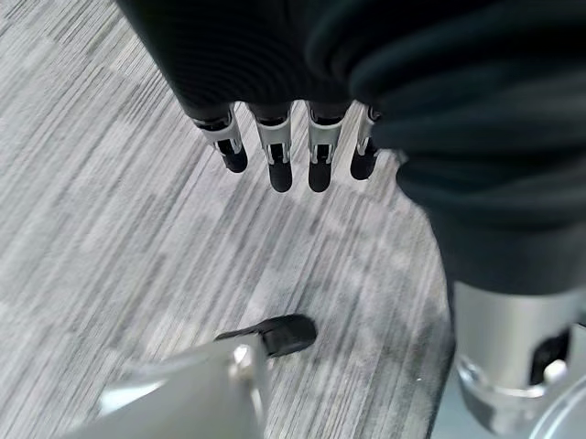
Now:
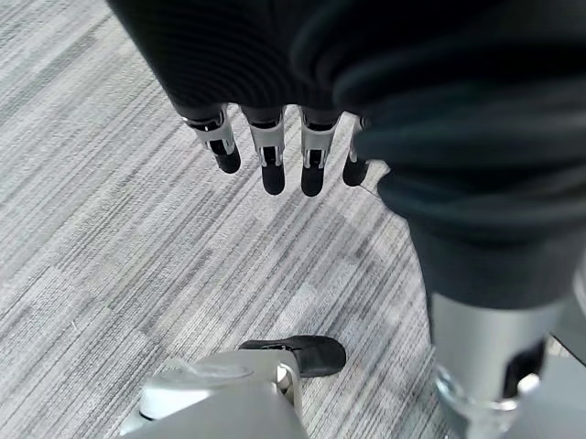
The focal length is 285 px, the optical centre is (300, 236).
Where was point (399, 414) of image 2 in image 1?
[374, 368]
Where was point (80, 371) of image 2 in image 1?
[55, 400]
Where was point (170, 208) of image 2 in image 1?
[113, 220]
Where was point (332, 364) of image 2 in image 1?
[305, 338]
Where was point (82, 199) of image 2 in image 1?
[16, 227]
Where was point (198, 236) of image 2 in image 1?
[148, 243]
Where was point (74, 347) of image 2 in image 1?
[43, 377]
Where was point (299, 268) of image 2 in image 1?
[258, 255]
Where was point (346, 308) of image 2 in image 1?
[310, 284]
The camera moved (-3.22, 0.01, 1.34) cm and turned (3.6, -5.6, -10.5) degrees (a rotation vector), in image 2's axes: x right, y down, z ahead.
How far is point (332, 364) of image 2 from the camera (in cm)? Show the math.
Match in image 1: (305, 338)
Lens distortion: small
With the camera's turn undone = (305, 338) rotated by (-3.6, 5.6, 10.5) degrees = (312, 361)
Disparity in x = 312 - 332 = -20 px
Pixels from centre = 312 - 300 = 12 px
Depth = (focal length * move right - pixels from centre * move ahead) / disparity = (285 * (-3.22) - 12 * 1.34) / (-20) = (-917.7 - 16.08) / (-20) = -933.78 / (-20) = 46.7 cm
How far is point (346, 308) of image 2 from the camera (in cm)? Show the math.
Match in image 1: (310, 284)
Lens distortion: small
With the camera's turn undone = (310, 284) rotated by (-3.6, 5.6, 10.5) degrees = (327, 307)
Disparity in x = 327 - 346 = -19 px
Pixels from centre = 327 - 300 = 27 px
Depth = (focal length * move right - pixels from centre * move ahead) / disparity = (285 * (-3.22) - 27 * 1.34) / (-19) = (-917.7 - 36.18) / (-19) = -953.88 / (-19) = 50.2 cm
